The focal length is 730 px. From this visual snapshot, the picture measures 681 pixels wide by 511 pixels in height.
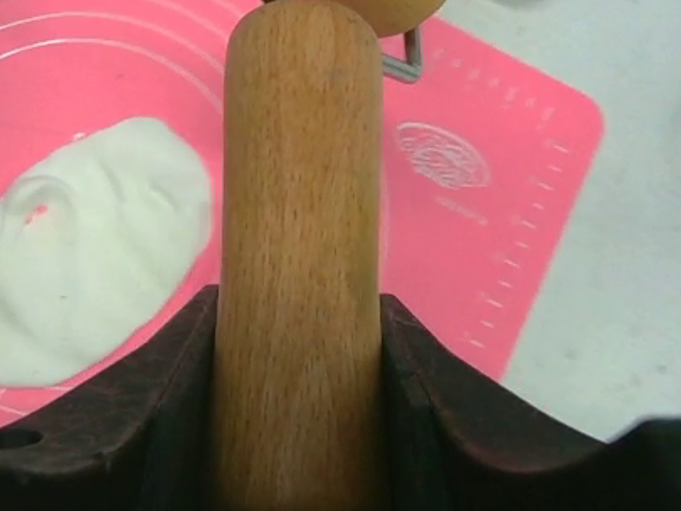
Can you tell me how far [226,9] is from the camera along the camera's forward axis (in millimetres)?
313

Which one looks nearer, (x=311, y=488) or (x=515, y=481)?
(x=515, y=481)

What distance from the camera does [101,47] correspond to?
0.30 m

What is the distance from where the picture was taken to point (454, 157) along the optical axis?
327mm

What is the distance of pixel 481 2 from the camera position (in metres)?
0.33

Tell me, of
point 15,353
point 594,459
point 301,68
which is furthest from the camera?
point 15,353

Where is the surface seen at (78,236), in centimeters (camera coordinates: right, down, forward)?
(-10.8, -0.8, 29.6)

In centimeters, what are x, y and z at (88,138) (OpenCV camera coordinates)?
(-10.6, -4.9, 30.0)

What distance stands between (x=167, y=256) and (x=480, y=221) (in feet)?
0.45

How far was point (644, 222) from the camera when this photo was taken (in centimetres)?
34.0

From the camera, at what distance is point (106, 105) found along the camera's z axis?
0.30 meters

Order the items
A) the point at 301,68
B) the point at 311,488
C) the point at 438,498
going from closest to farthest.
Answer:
the point at 438,498
the point at 311,488
the point at 301,68

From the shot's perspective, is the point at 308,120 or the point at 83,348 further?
the point at 83,348

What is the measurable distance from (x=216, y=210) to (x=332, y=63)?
19.1 cm

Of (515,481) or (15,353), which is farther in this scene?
(15,353)

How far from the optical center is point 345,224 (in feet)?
0.38

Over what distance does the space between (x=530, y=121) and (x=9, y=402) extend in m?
0.25

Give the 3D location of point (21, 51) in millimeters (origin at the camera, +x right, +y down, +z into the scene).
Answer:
(-135, -86, 298)

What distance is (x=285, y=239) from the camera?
113 mm

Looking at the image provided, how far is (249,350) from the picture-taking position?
0.11 meters

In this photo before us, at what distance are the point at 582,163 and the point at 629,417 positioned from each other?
4.54 inches

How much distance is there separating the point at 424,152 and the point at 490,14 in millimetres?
73
